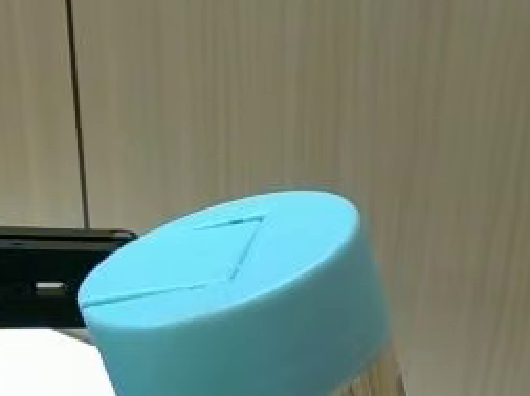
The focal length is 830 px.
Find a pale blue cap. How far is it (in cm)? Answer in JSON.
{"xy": [237, 315], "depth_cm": 11.1}
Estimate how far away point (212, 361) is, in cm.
11.2
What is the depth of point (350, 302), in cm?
12.1
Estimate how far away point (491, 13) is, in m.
0.432
